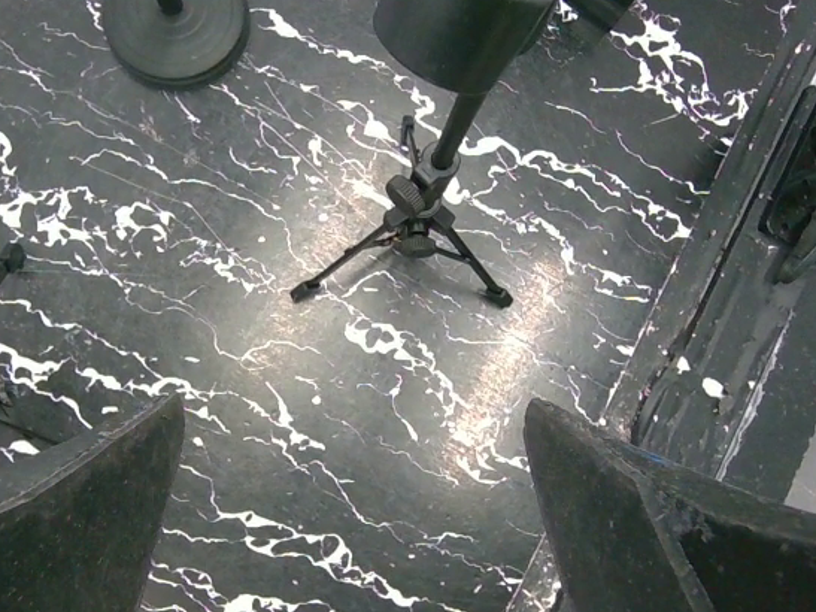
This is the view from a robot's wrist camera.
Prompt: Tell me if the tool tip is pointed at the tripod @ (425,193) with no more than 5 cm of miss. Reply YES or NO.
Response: NO

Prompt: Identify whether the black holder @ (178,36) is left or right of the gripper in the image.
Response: left

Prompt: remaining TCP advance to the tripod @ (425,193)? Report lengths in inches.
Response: 6.4 in

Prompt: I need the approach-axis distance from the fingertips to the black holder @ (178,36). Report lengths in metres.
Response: 0.366 m

